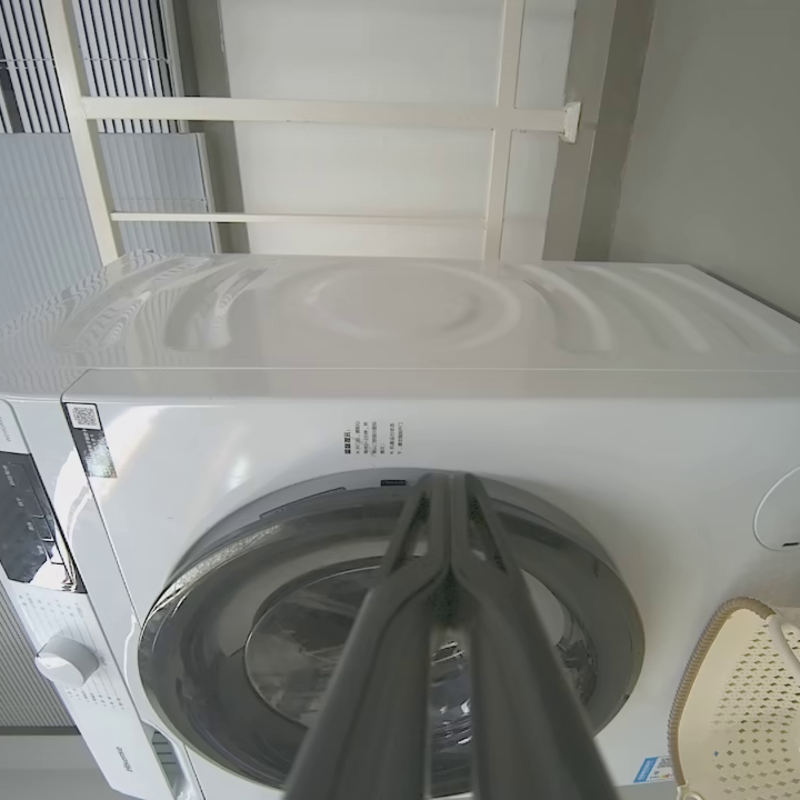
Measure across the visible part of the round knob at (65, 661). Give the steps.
Physical size ≈ 5.0 cm
Edge pixels: (44, 646), (87, 678)
Size in the image = √((87 − 44)² + (678 − 646)²) = 54 px
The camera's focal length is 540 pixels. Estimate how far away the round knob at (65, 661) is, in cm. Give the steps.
Distance = focal length × physical size / size in the image = 540 × 5.0 / 54 = 50.0 cm
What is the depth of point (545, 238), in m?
1.169
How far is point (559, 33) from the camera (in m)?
0.990
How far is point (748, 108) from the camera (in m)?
0.648
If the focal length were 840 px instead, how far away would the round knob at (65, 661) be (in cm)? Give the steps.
Distance = focal length × physical size / size in the image = 840 × 5.0 / 54 = 77.8 cm
